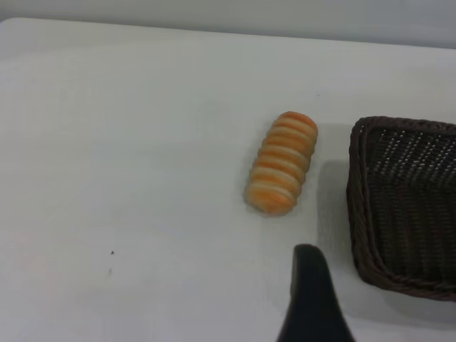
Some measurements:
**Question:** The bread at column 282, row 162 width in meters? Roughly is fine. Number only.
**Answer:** 0.06

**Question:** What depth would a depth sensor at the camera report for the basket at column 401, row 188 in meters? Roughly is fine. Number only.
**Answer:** 0.55

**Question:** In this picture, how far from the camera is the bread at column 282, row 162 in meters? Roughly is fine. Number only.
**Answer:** 0.51

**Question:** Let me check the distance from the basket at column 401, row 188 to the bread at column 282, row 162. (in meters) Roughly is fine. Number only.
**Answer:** 0.16

